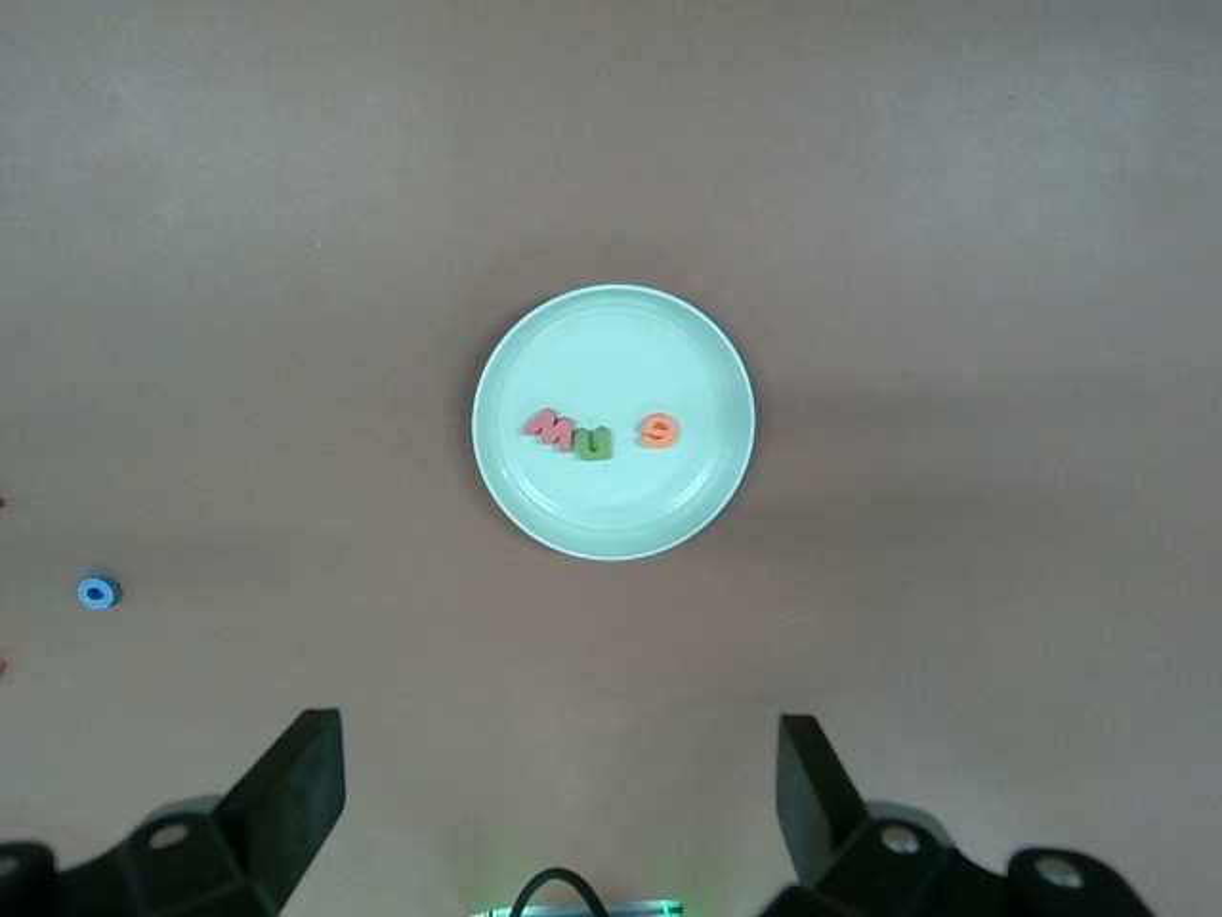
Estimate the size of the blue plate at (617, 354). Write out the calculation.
True span ≈ 19.7 cm
Edge pixels: (472, 423), (753, 423)
Span in pixels = 753 − 472 = 281 px
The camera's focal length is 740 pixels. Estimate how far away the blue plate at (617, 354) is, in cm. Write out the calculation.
Distance = focal length × true span / span in pixels = 740 × 19.7 / 281 = 51.9 cm
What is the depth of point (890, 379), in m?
0.547
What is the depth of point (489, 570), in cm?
56.8
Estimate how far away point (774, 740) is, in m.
0.628
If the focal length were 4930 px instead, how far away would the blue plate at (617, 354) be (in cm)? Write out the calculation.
Distance = focal length × true span / span in pixels = 4930 × 19.7 / 281 = 345.6 cm
